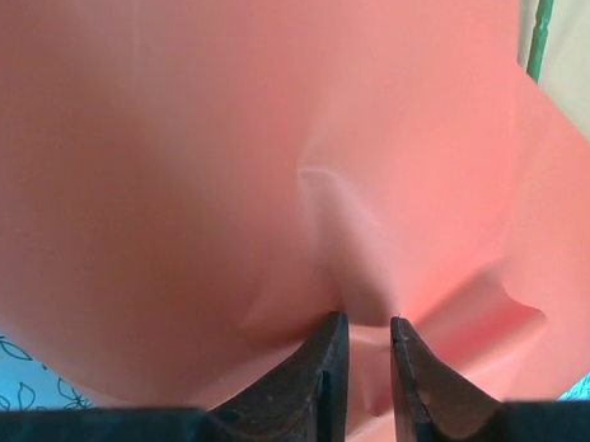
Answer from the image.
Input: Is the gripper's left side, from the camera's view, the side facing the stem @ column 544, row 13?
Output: no
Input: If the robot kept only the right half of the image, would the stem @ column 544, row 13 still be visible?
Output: yes
